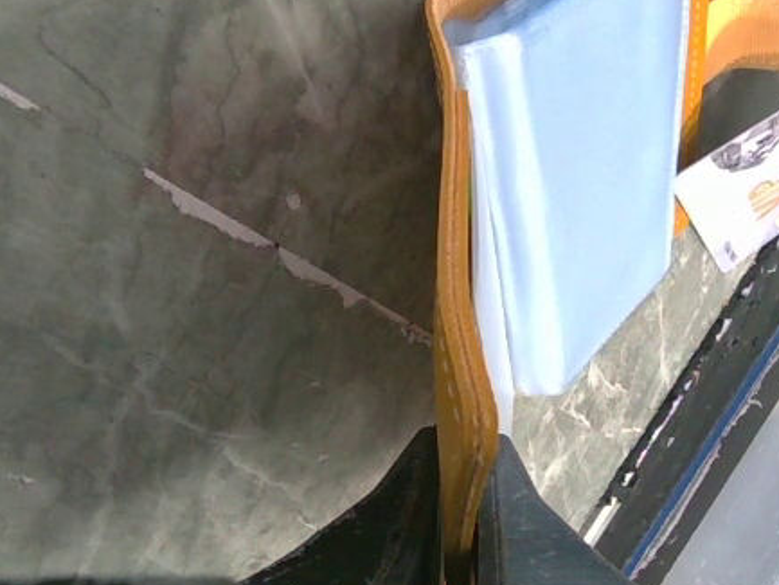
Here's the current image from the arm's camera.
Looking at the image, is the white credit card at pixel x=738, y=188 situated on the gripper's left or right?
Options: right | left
right
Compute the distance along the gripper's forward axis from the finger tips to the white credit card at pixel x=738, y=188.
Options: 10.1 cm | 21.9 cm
10.1 cm
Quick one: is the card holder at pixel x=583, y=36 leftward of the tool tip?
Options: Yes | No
No
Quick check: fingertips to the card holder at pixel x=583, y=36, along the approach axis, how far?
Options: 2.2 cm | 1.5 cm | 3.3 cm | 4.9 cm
4.9 cm
